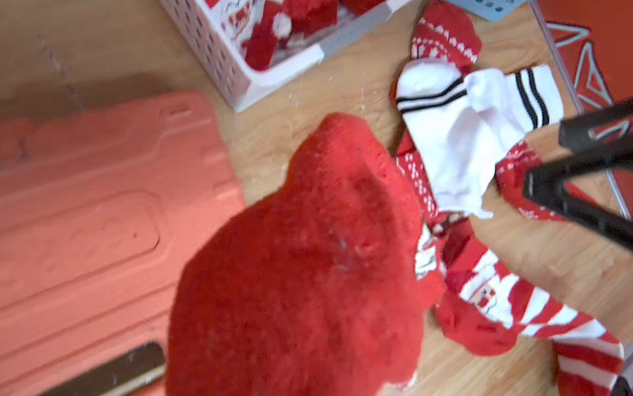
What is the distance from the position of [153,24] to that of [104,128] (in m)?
0.128

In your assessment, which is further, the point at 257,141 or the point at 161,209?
the point at 257,141

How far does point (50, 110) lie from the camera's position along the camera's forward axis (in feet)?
0.950

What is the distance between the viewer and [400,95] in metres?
0.408

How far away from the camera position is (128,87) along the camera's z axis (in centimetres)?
31.5

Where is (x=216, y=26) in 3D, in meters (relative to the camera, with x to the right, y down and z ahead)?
(-0.071, -0.112, 0.267)

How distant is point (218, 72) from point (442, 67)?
9.27 inches

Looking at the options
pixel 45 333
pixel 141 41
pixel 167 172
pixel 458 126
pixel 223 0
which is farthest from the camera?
pixel 458 126

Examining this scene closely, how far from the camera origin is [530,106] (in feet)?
1.615

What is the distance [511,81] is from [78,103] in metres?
0.474

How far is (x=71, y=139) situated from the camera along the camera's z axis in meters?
0.242

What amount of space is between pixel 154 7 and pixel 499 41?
1.338 feet

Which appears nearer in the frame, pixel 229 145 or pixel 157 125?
pixel 157 125

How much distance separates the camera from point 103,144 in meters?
0.248

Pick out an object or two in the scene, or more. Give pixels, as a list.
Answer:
- plain red sock (292, 293)

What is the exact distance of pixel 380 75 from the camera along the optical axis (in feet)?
1.380

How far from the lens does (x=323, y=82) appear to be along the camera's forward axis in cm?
39.0

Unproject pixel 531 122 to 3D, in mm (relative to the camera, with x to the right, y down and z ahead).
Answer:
(261, -86, 488)
